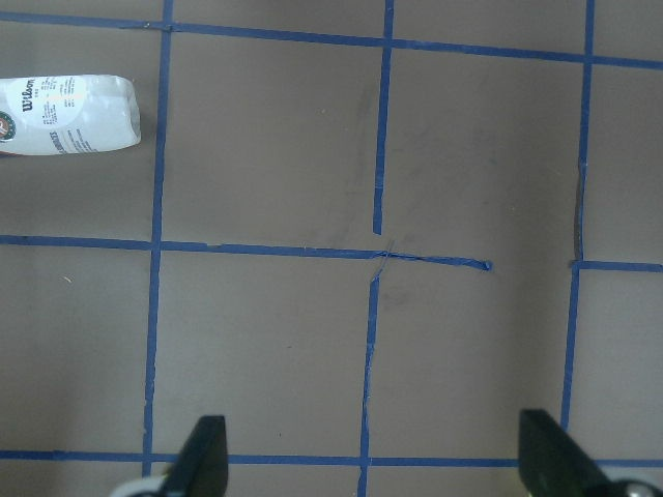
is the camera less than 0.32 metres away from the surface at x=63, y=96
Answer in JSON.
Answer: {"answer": false}
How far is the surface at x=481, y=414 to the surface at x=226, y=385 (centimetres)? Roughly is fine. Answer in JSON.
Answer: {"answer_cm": 30}
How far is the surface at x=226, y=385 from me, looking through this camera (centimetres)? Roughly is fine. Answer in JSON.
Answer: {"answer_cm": 54}
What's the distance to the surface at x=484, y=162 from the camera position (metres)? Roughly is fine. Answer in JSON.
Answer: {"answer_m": 0.55}
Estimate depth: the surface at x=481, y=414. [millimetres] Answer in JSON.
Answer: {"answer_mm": 562}
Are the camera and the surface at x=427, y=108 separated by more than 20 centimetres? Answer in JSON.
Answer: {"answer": true}
